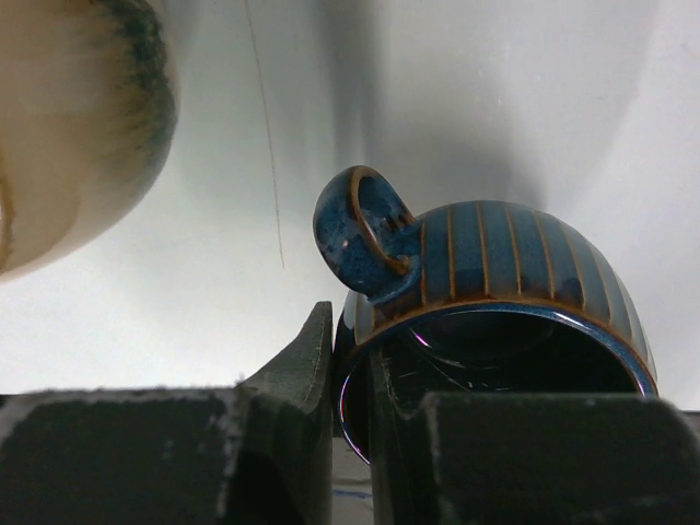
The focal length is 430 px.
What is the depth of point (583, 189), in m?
0.159
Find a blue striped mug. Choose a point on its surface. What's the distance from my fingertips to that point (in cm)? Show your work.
Where the fingertips would meet: at (351, 313), depth ≈ 14.9 cm
Blue striped mug: at (492, 287), depth ≈ 8.7 cm
Forward = object depth − fingertip depth = 8.7 − 14.9 = -6.2 cm
Right of the fingertips ≈ 2.9 cm
Down from the fingertips ≈ -1.2 cm
Total distance = √(forward² + right² + down²) = √((-6.2)² + 2.9² + (-1.2)²) = 6.9 cm
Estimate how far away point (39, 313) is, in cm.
21.4
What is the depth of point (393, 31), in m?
0.133
